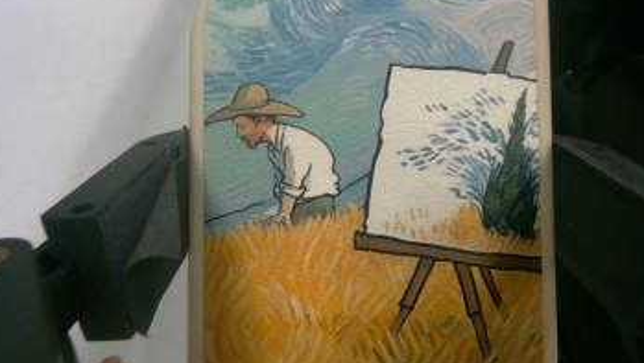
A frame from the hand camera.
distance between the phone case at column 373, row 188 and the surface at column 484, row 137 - 2.6 cm
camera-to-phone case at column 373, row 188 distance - 8.3 cm
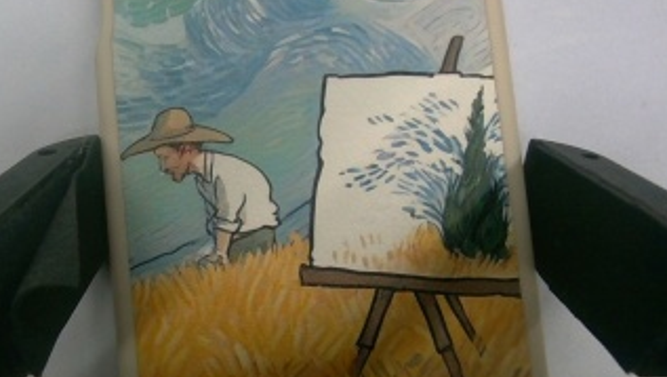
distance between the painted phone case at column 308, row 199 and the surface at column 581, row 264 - 4.9 cm
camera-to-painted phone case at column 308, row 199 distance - 8.4 cm
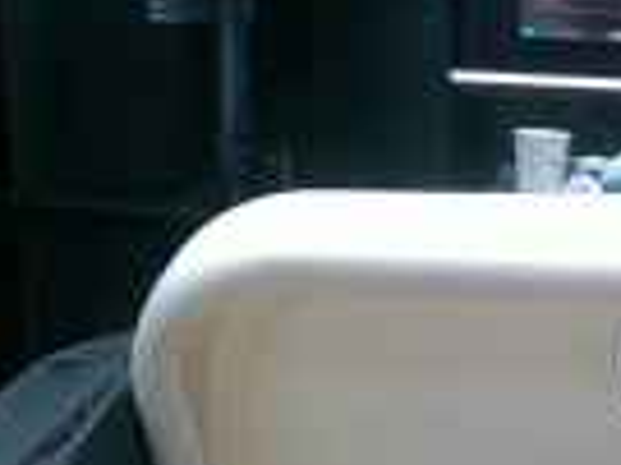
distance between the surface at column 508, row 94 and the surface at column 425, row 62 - 46.9 cm
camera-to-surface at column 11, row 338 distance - 152.9 cm
